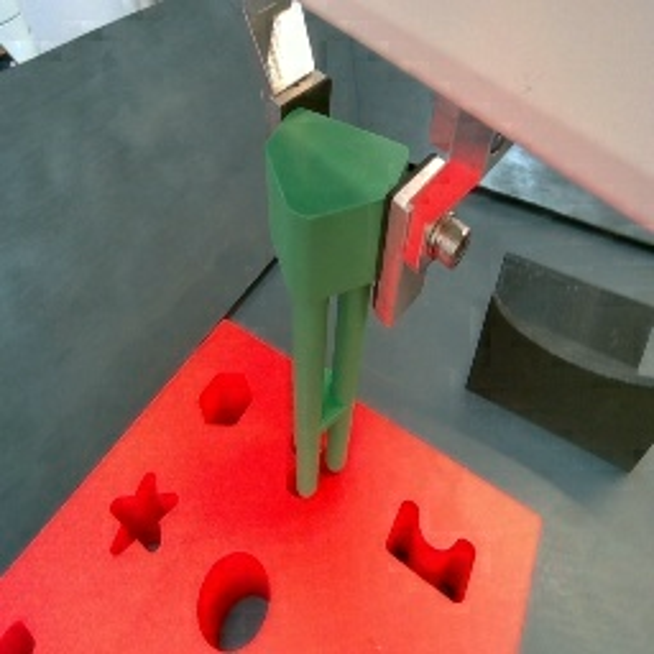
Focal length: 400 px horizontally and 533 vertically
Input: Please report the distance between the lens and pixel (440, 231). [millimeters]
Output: 109 mm.
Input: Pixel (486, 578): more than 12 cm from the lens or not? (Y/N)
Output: Y.
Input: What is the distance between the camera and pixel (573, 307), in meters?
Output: 0.341 m.
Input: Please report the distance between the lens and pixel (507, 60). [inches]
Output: 2.5 in.
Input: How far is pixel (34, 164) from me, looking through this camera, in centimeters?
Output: 28.7 cm.
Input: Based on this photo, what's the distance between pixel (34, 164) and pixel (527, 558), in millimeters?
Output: 371 mm.
